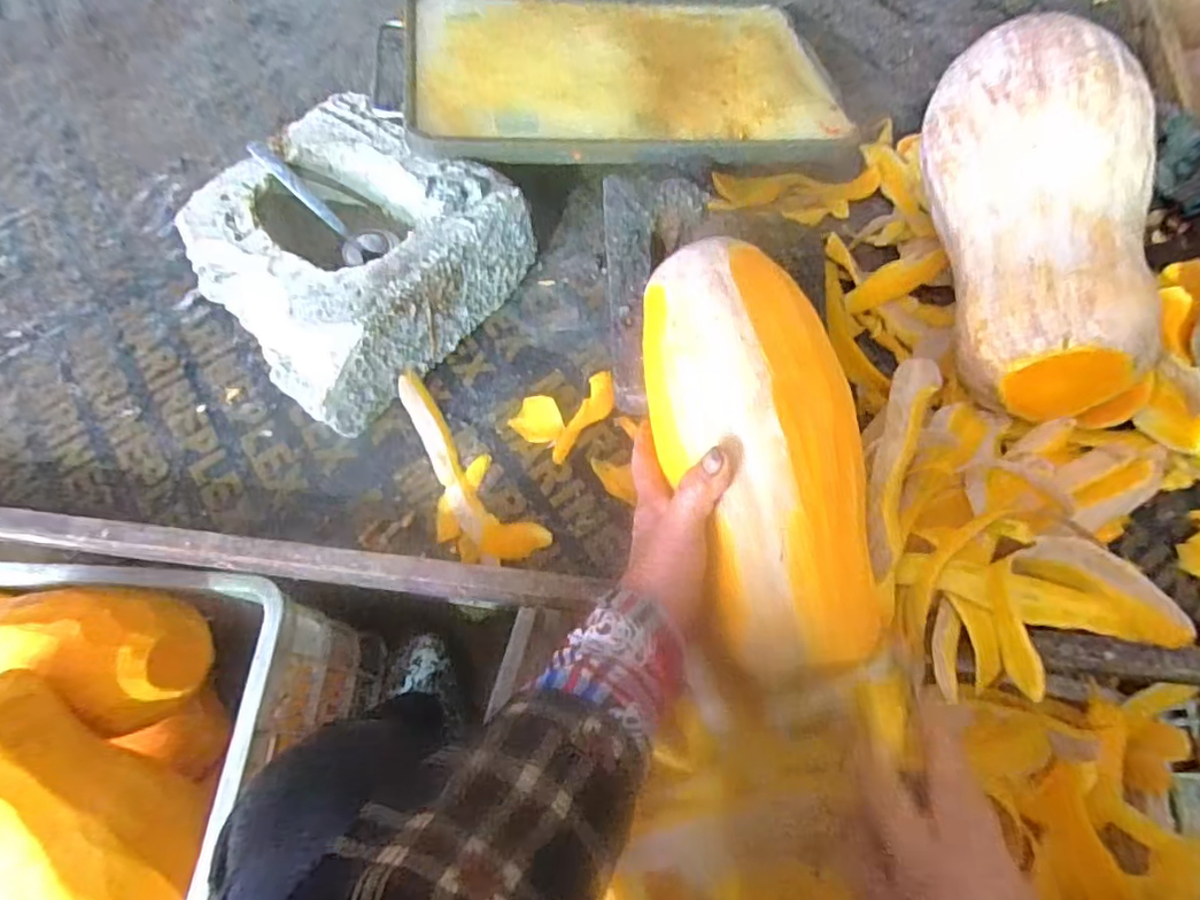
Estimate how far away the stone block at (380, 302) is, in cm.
61.1
